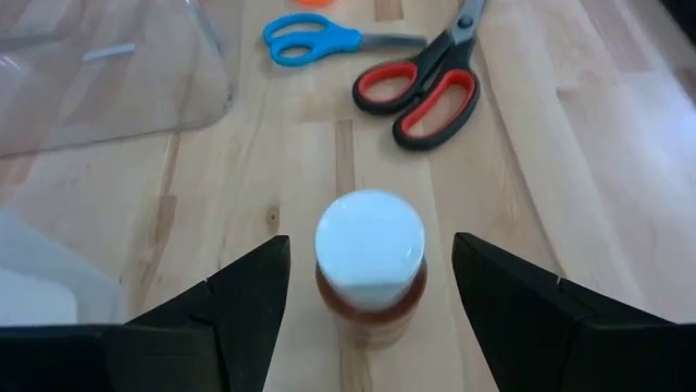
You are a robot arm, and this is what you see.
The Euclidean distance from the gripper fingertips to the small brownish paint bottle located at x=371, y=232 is 0.025 metres.
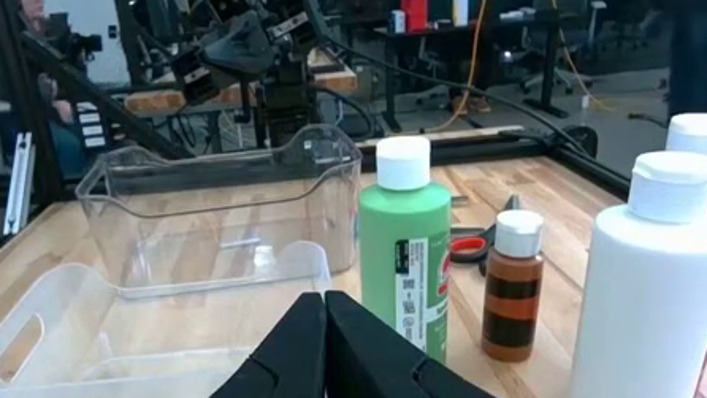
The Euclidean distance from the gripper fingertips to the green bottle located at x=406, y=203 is 0.159 metres.
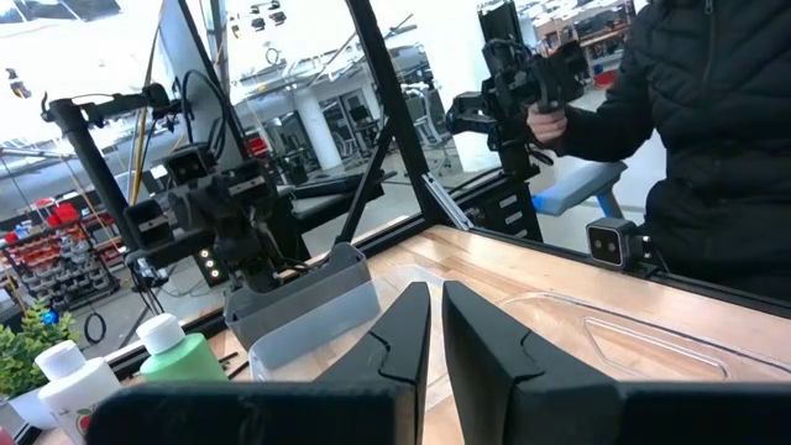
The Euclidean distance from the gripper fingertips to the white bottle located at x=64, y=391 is 0.433 metres.
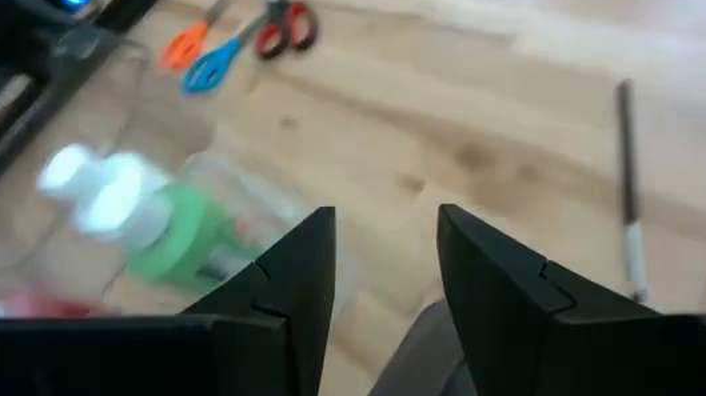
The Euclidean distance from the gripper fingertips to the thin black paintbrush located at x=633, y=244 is 0.215 metres.
